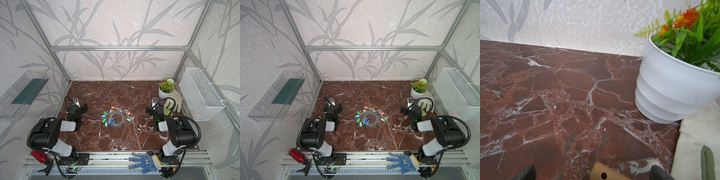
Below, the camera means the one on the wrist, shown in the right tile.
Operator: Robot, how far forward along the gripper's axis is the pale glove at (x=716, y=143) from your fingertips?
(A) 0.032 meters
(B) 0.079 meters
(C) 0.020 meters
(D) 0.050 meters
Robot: B
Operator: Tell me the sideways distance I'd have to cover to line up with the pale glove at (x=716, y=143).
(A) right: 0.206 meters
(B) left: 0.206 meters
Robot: A
